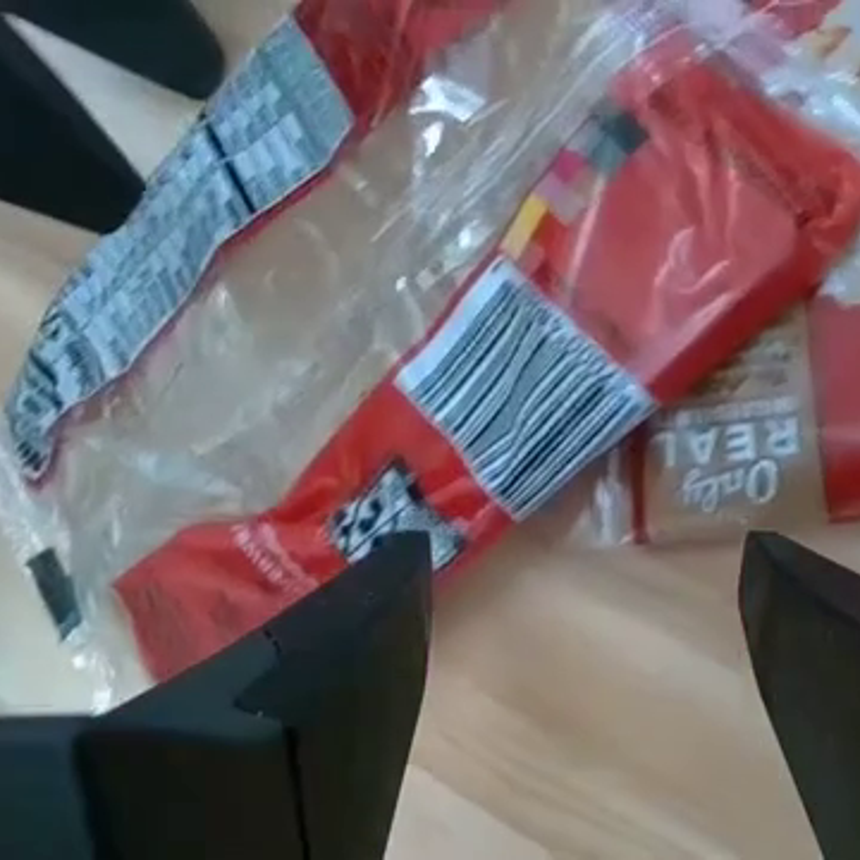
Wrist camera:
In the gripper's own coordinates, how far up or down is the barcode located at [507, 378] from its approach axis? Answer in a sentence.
Offset is 0.020 metres up.

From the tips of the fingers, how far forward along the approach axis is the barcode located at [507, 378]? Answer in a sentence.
That'd be 0.028 metres.

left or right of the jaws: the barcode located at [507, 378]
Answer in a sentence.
Pretty sure it's left.

